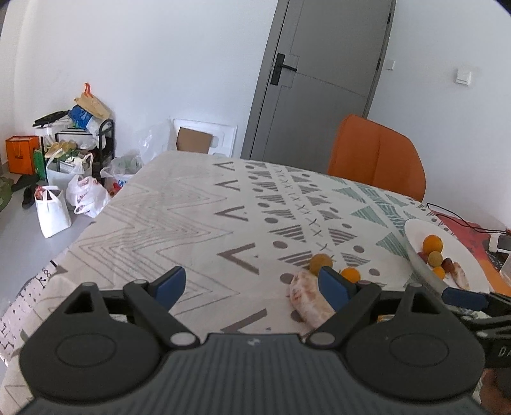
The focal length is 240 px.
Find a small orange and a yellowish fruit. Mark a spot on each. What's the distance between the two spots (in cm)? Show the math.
Small orange: pixel (431, 244), depth ~ 32.1 cm
Yellowish fruit: pixel (320, 260), depth ~ 25.0 cm
Gap in the image plane ~ 23.3 cm
Depth gap = 32.1 - 25.0 = 7.1 cm
Total distance = sqrt(gap in the image plane**2 + depth gap**2) = sqrt(23.3**2 + 7.1**2) = 24.4 cm
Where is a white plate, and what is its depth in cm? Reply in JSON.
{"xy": [417, 229], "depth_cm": 35.4}
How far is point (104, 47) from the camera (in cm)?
113.4
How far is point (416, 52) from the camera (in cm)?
99.2
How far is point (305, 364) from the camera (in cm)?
4.9
